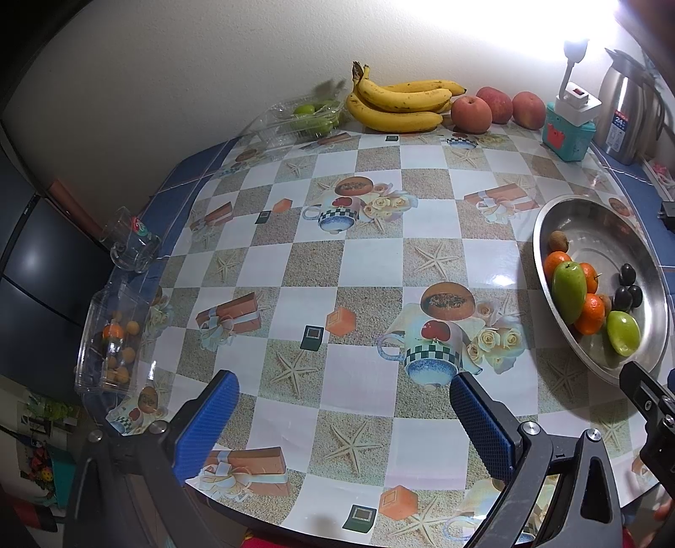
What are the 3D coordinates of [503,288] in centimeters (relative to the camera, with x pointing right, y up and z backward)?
(15.8, 0.8, -21.8)

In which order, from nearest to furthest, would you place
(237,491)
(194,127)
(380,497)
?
(380,497), (237,491), (194,127)

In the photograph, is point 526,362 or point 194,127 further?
point 194,127

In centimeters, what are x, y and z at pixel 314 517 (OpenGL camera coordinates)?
(-2.4, -19.2, -16.3)

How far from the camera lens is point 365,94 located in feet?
1.106

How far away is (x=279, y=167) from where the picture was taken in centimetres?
38.6

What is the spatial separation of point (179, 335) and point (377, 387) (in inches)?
10.16

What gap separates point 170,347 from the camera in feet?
0.941

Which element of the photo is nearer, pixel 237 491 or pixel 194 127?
pixel 237 491

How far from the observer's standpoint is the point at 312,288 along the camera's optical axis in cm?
27.1

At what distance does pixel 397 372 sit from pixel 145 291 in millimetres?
421

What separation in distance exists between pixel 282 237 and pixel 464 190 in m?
0.240

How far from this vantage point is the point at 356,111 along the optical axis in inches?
14.27

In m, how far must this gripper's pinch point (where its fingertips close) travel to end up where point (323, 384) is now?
0.103

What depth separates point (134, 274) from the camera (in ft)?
1.263

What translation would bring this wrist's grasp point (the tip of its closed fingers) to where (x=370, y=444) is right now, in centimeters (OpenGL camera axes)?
(2.4, -8.7, -5.8)

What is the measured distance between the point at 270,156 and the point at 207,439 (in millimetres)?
473

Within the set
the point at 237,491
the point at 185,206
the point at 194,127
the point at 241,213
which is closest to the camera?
the point at 237,491

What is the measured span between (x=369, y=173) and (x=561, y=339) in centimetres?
31.2

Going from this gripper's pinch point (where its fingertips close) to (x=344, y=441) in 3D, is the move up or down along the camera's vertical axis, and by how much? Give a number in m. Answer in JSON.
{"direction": "down", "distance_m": 0.087}

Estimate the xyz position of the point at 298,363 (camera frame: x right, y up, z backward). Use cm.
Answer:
(-4.0, -6.3, -23.7)

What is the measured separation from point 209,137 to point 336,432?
2.395 feet

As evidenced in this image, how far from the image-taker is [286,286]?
0.280m

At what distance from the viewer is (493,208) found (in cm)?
25.9

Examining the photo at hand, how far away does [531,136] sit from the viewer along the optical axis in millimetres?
304

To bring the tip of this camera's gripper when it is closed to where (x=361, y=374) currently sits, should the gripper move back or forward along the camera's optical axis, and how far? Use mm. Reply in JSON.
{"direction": "forward", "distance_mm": 88}

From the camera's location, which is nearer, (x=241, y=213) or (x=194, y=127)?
(x=241, y=213)
